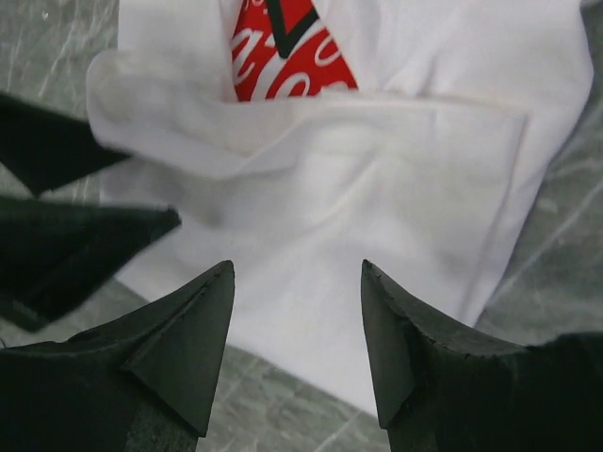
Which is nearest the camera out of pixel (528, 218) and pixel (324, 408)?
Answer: Pixel (528, 218) is the nearer one.
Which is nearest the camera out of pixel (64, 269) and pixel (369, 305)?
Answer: Pixel (369, 305) is the nearer one.
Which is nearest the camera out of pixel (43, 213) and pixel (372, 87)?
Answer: Pixel (43, 213) is the nearer one.
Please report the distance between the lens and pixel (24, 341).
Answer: Roughly 44.2 cm.
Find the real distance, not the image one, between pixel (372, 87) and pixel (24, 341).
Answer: Around 50.1 cm.
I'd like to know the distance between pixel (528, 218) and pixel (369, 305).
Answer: It comes to 10.3 cm.
